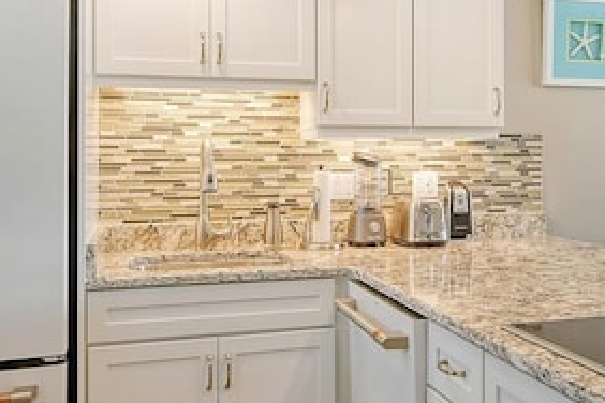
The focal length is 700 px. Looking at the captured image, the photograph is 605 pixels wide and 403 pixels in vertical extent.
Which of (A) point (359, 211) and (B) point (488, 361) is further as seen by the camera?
(A) point (359, 211)

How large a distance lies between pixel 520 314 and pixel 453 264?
2.44ft

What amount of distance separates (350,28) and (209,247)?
988mm

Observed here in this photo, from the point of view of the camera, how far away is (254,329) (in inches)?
89.3

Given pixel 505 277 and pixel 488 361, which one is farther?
pixel 505 277

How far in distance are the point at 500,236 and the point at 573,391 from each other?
1.94 meters

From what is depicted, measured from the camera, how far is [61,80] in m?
2.02

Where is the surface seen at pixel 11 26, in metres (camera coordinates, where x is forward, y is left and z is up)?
(1.98, 0.79, 0.48)

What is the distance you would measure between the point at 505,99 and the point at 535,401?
194 cm

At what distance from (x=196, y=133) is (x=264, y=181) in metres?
0.33

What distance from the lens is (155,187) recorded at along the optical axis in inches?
107

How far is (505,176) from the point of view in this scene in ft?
9.92

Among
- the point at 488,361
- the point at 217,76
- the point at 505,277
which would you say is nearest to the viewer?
the point at 488,361

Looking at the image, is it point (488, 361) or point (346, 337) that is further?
point (346, 337)

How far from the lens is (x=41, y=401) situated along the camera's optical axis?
2074mm

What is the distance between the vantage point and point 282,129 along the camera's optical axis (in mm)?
2835

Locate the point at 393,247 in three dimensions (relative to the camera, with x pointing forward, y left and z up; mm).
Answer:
(2718, -363, -179)

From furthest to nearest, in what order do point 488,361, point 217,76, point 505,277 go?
point 217,76 > point 505,277 > point 488,361

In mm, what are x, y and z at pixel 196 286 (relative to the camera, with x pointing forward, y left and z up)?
(2214, 319, -260)

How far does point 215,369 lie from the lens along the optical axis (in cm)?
224

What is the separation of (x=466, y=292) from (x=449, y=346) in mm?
230

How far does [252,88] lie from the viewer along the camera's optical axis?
254cm

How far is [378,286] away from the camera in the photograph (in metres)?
2.00
